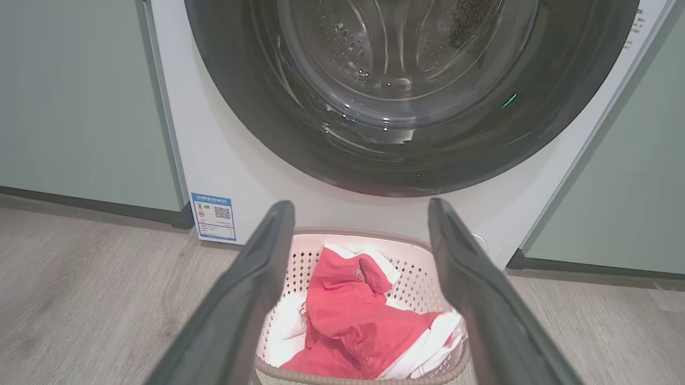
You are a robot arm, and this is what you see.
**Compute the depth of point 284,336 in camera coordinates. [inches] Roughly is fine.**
22

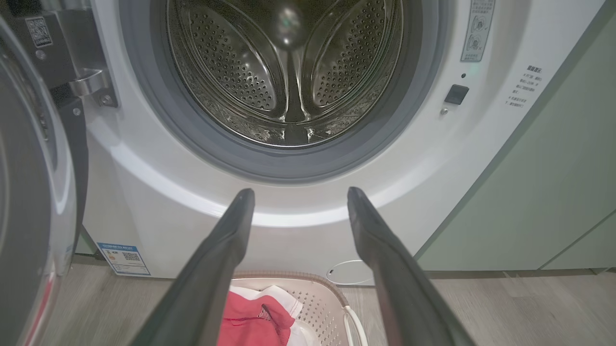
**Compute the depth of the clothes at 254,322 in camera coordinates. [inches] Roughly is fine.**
16

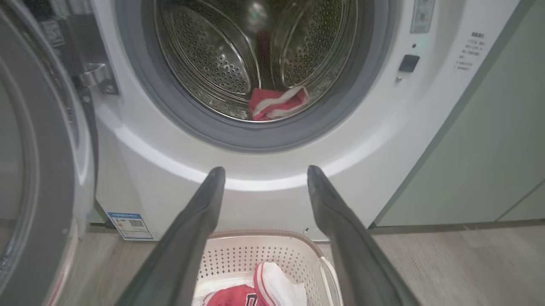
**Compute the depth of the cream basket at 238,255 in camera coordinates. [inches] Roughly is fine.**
17

